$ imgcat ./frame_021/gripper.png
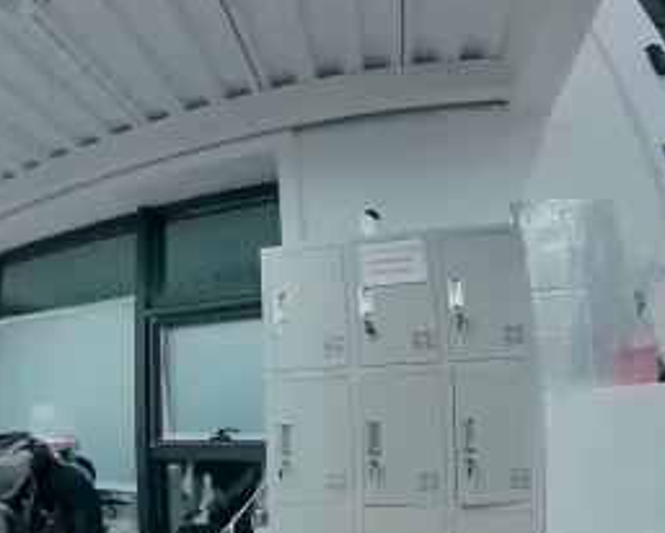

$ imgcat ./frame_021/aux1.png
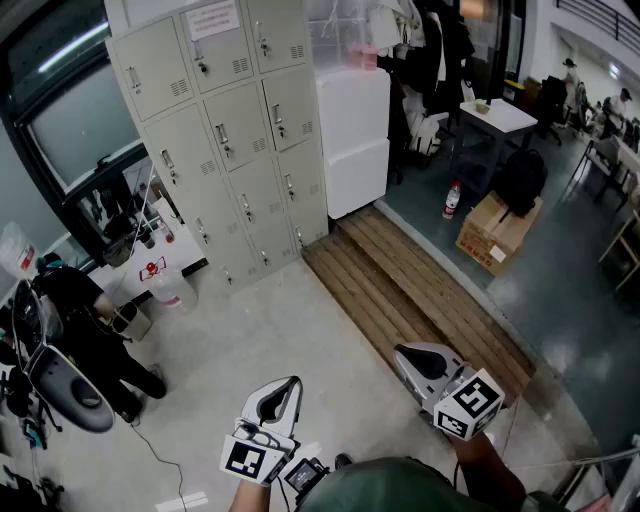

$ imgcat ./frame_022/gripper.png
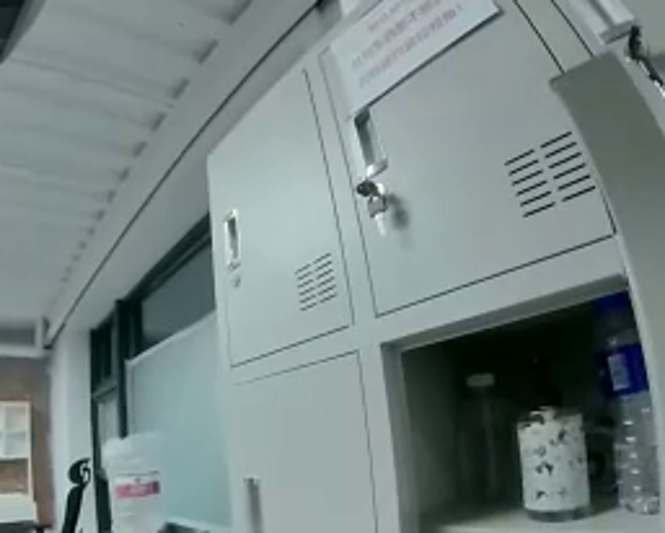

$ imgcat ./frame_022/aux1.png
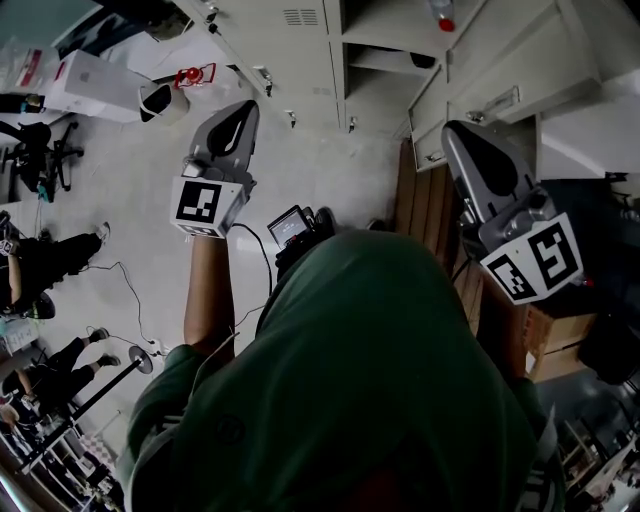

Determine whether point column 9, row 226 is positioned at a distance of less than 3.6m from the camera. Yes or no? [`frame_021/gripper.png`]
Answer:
yes
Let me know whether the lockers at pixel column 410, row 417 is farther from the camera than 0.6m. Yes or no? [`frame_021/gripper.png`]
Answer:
yes
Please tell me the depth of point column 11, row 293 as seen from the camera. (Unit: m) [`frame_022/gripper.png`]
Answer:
3.14m
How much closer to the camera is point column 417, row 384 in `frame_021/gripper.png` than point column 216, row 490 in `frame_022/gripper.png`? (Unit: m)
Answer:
0.63m
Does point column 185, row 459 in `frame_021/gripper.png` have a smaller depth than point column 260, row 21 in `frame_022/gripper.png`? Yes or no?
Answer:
no
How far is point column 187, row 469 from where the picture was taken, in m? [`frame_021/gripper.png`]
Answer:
1.98m
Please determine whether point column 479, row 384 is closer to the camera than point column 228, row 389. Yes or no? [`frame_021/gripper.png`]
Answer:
yes
